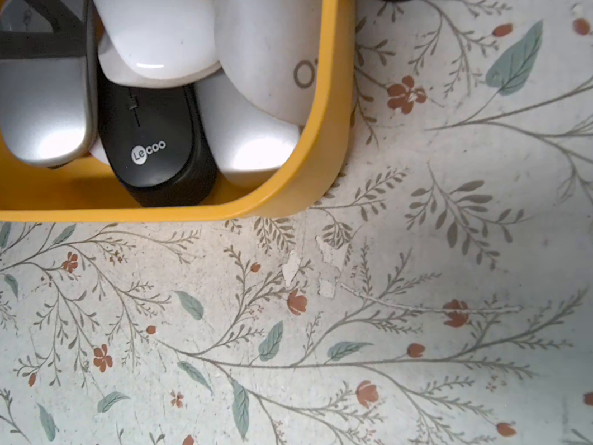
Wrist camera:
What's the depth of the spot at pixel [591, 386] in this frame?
about 14.8 cm
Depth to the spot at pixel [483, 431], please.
about 16.2 cm
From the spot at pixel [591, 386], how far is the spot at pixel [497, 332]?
about 4.0 cm
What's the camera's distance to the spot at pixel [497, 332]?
about 16.6 cm
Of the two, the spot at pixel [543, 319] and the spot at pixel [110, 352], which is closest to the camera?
the spot at pixel [543, 319]
